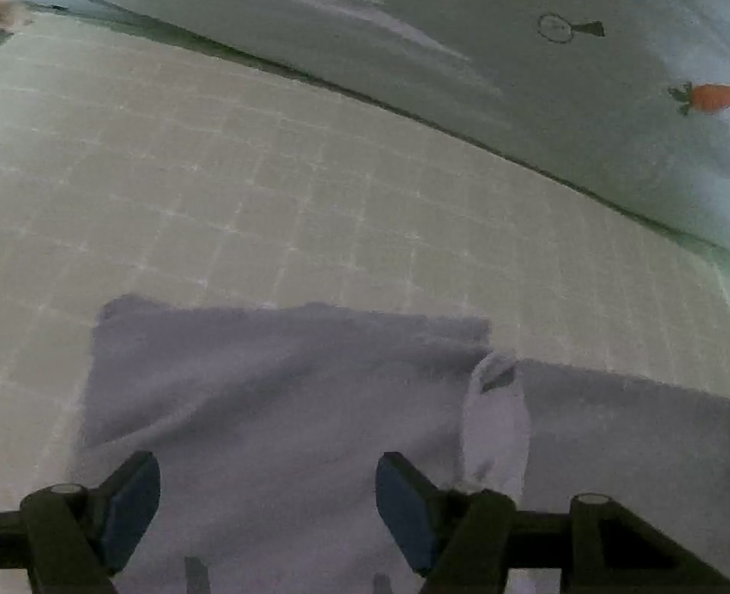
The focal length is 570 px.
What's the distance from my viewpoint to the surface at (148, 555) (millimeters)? About 204 millimeters
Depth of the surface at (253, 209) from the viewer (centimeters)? About 35.3 centimeters
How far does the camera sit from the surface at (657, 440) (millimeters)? About 328 millimeters
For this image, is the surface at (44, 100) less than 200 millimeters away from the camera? No
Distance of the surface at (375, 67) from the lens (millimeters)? About 441 millimeters
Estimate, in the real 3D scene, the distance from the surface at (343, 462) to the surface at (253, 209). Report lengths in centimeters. About 17.5 centimeters
